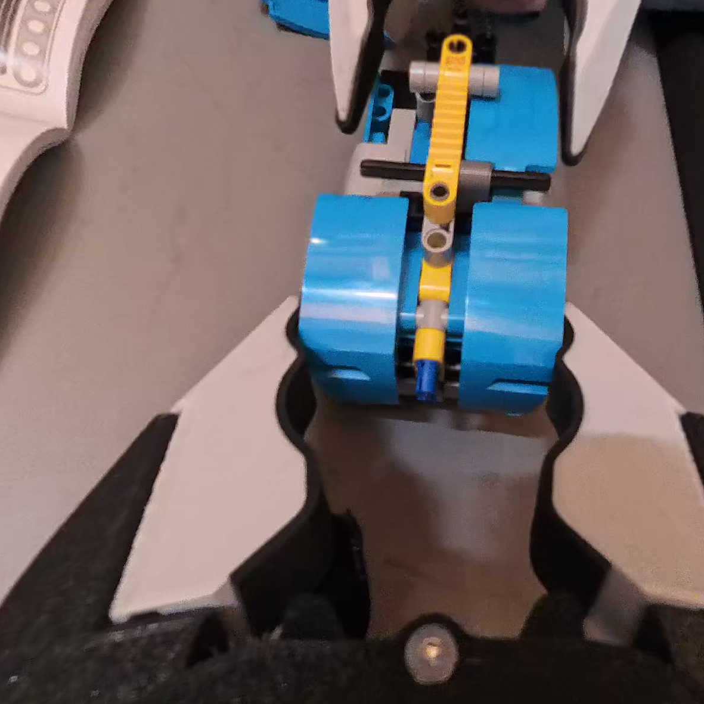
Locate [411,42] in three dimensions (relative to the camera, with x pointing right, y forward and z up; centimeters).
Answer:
(3.1, 22.4, 14.9)

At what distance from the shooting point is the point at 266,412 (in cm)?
9.4

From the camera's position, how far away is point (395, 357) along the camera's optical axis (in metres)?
0.121

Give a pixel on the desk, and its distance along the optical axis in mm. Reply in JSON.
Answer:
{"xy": [175, 266], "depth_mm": 171}

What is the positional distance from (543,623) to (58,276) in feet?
0.540

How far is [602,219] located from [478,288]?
0.456 ft

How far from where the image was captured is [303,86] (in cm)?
20.6

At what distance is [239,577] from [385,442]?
96 mm

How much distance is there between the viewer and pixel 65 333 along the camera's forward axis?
15.9 centimetres

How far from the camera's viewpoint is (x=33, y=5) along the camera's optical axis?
0.583ft

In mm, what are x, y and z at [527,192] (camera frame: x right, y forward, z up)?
(48, 122, 44)

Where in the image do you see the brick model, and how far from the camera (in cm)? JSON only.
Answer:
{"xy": [509, 297], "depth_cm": 10.9}

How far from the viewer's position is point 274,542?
70 millimetres

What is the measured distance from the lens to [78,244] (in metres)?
0.169

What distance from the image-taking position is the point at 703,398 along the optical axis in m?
0.181
